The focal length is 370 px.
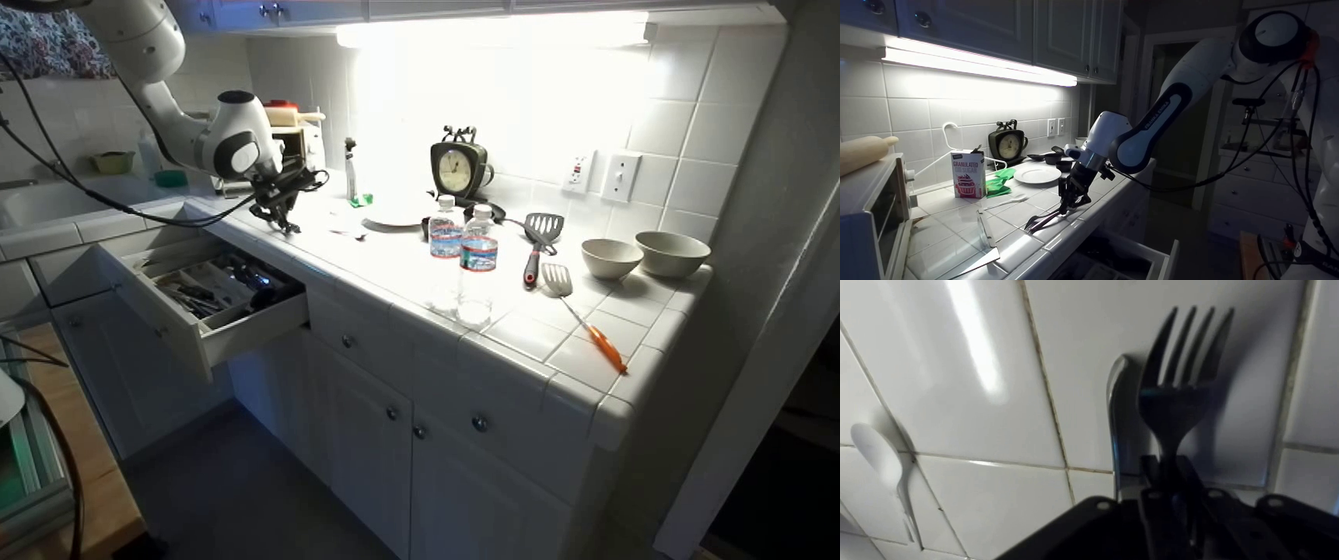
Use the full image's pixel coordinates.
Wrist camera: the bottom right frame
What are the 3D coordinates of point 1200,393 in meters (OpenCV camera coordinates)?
(0.041, -0.010, 0.135)

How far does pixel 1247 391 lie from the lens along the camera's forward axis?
0.141 m

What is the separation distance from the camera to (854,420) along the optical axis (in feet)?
0.785

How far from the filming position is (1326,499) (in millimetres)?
156

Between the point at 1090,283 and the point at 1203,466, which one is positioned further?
the point at 1203,466

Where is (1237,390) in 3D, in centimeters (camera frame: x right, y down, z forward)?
(5.8, -1.2, 14.3)

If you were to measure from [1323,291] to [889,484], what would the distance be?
0.893 ft

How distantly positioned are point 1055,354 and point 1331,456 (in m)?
0.122

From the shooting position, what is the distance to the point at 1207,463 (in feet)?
0.545

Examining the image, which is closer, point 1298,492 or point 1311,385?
point 1311,385

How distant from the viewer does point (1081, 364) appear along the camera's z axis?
6.29 inches

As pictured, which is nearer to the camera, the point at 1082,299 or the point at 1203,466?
the point at 1082,299

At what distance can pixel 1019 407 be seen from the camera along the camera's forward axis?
186 millimetres

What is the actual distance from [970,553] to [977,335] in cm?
19.5

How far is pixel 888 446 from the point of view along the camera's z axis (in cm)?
23.0

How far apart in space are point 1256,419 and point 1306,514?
0.153 ft

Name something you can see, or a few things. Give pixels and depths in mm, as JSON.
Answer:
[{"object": "silver fork", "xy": [1175, 400], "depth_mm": 137}]

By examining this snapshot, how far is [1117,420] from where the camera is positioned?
16.9 cm
